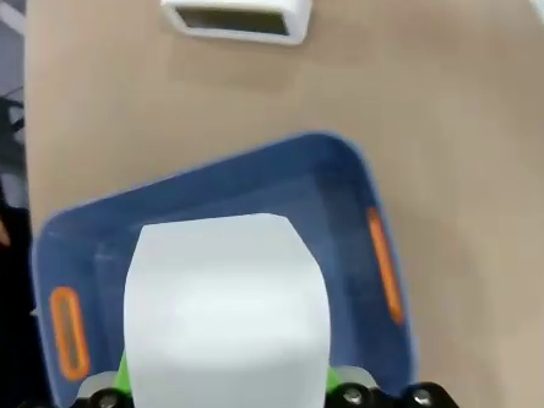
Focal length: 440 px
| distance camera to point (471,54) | 15.2 inches. |
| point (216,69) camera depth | 17.1 inches. |
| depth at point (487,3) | 15.4 inches. |
